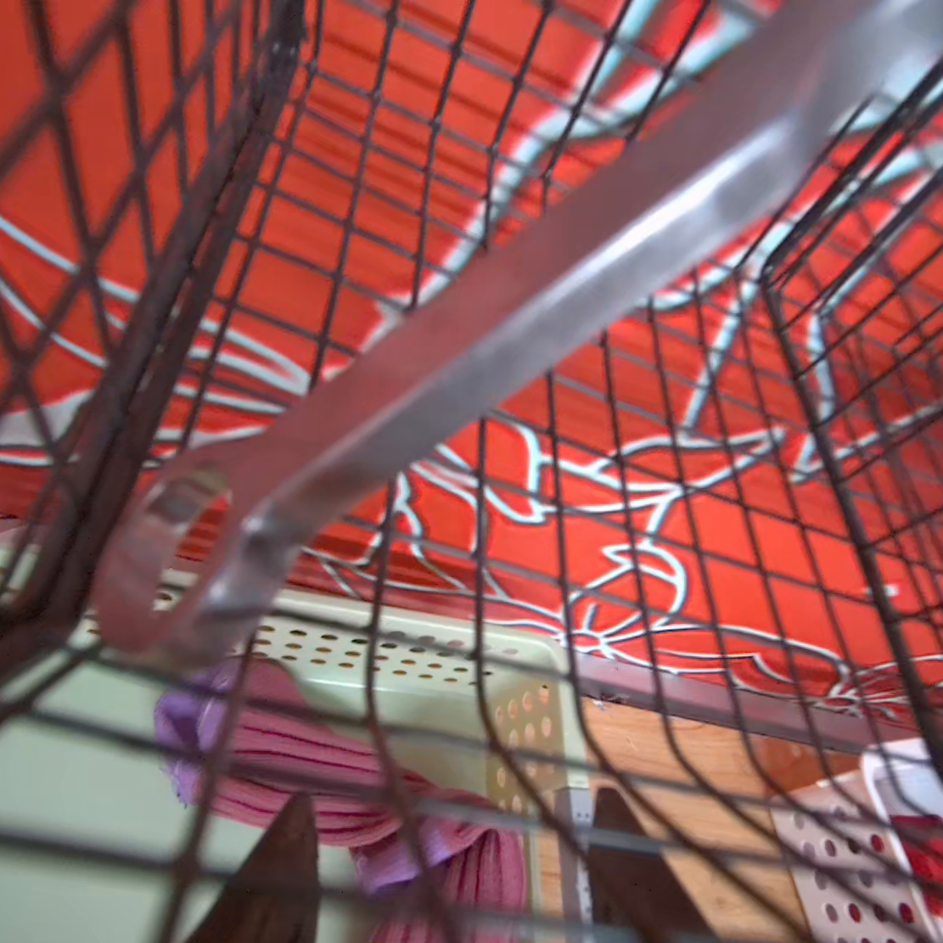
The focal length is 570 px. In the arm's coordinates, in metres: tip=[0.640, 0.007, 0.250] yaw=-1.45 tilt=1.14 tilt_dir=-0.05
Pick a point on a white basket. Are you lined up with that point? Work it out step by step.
White basket: pixel (30, 924)
Where the gripper would land, going straight down: (279, 896)
Gap right in the image ≈ -0.096 m
Gap up in the image ≈ -0.011 m
Image right, in the arm's axes = (cos(yaw), sin(yaw)) = (cos(-1.45), sin(-1.45)) = (0.121, -0.993)
Image up, in the arm's axes = (-sin(yaw), cos(yaw)) = (0.993, 0.121)
Move = gap right * image right + gap up * image up = -0.096 * (0.121, -0.993) + (-0.011) * (0.993, 0.121) = (-0.023, 0.094) m
New position = tip + move = (0.640, 0.007) + (-0.023, 0.094) = (0.617, 0.101) m
Length of the move = sqrt((-0.023)^2 + 0.094^2) = 0.097 m
Lined up (within 0.02 m)? 0.097 >= 0.02, so no
